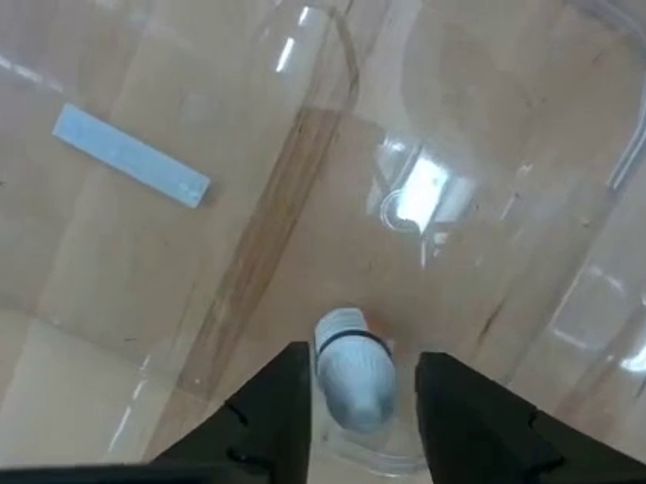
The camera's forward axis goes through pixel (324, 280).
**Question:** Could you estimate how far the pale label strip is from the gripper's fingertips in each direction? Please give signed x, y, z in mm, where the axes are x right, y down, z forward.
**Answer:** (-61, -51, 19)

**Question:** hey, could you tell me where the small food coloring bottle is compared to the gripper's fingertips? i'd like x, y, z in mm, with the camera's axes being x right, y down, z forward.
**Answer:** (-4, -1, -5)

